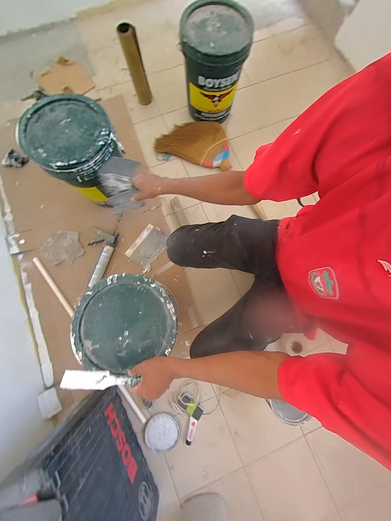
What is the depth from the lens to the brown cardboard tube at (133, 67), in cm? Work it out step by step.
Opposite edges: (123, 22), (145, 105)
Real size across the view ≈ 47.5 cm
Size in the image = √((145 − 123)² + (105 − 22)²) = 86 px
Focal length ≈ 170 px
Depth = focal length × real size ÷ size in the image = 170 × 47.5 ÷ 86 = 93.9 cm
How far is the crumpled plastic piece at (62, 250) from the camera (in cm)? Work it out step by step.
Opposite edges: (40, 249), (84, 249)
Real size across the view ≈ 22.5 cm
Size in the image = 84 − 40 = 44 px
Depth = focal length × real size ÷ size in the image = 170 × 22.5 ÷ 44 = 86.9 cm
